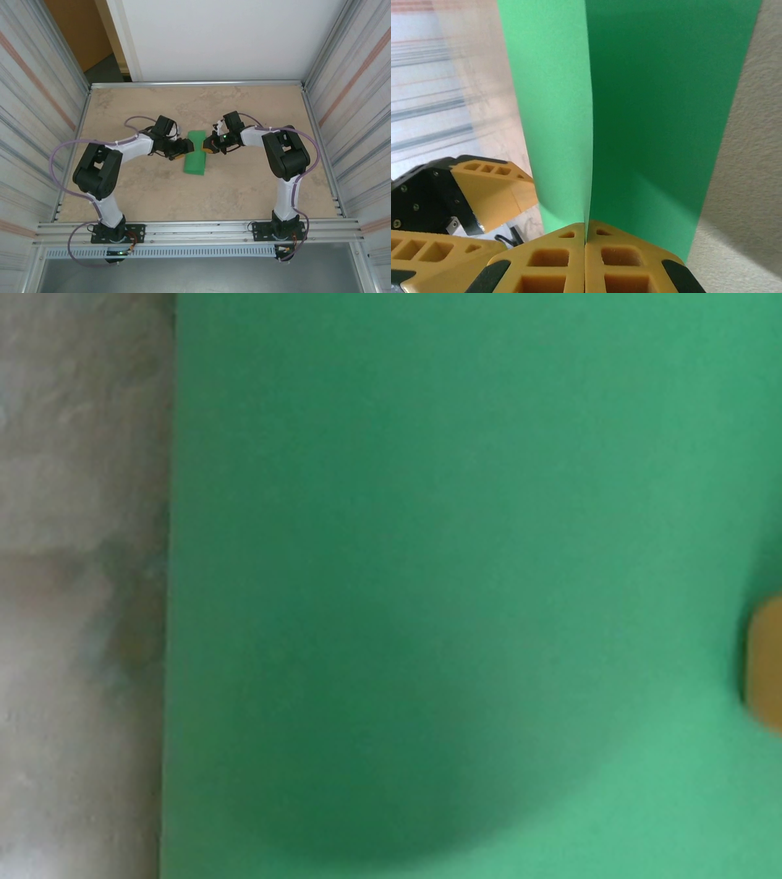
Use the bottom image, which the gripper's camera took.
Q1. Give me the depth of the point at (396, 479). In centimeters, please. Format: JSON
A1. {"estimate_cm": 9.8}

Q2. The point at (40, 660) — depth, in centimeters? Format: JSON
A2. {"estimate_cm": 10.6}

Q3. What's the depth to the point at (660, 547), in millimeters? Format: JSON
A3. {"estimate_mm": 111}

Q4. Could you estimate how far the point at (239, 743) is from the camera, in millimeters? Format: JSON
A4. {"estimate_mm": 105}

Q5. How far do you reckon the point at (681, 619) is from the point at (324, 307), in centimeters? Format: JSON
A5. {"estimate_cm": 5.2}

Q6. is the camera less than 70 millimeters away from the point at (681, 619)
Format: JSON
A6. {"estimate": false}

